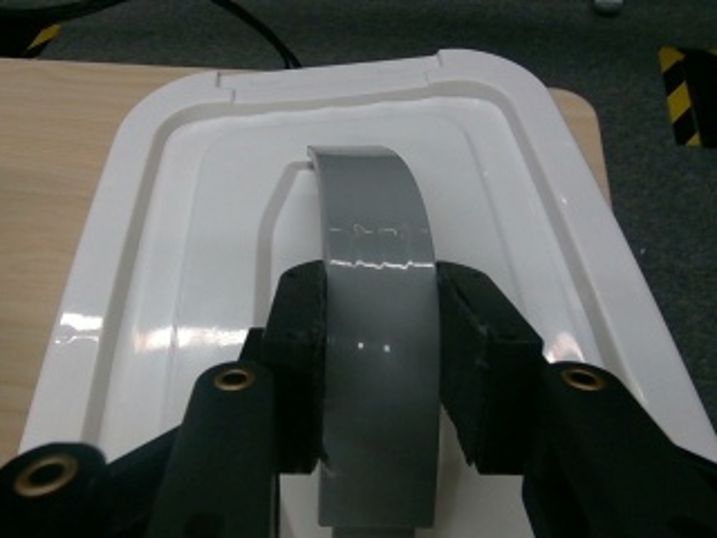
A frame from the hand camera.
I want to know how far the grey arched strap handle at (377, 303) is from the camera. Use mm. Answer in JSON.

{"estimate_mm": 102}

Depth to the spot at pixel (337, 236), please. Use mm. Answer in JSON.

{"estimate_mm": 116}

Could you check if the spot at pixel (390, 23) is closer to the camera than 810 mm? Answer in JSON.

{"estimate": false}

